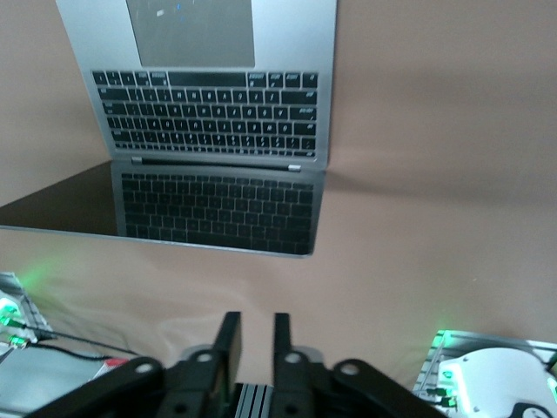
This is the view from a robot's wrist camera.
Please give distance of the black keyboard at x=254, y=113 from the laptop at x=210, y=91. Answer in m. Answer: 0.057
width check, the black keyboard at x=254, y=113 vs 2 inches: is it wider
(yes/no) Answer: Yes
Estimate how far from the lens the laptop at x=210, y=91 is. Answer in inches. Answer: 15.5
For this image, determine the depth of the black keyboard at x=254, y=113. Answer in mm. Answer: 400
